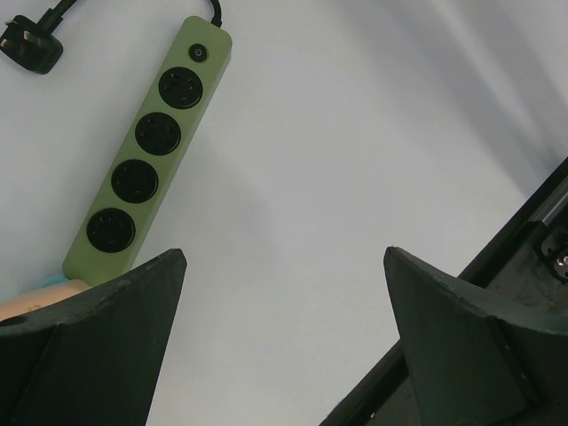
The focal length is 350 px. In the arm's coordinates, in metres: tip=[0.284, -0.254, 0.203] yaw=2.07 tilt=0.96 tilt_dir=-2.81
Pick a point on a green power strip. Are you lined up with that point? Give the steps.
Green power strip: at (115, 226)
Where the gripper would land if it went straight down: (238, 245)
Gap right in the image ~ -0.105 m
Gap up in the image ~ 0.018 m
Image right, in the arm's axes = (cos(yaw), sin(yaw)) = (cos(2.07), sin(2.07)) = (-0.479, 0.878)
Image up, in the arm's axes = (-sin(yaw), cos(yaw)) = (-0.878, -0.479)
Move = gap right * image right + gap up * image up = -0.105 * (-0.479, 0.878) + 0.018 * (-0.878, -0.479) = (0.034, -0.101) m
Goal = tip + move = (0.284, -0.254) + (0.034, -0.101) = (0.318, -0.355) m
Length of the move = sqrt(0.034**2 + (-0.101)**2) = 0.107 m
Lined up (within 0.02 m)? 0.107 >= 0.02, so no
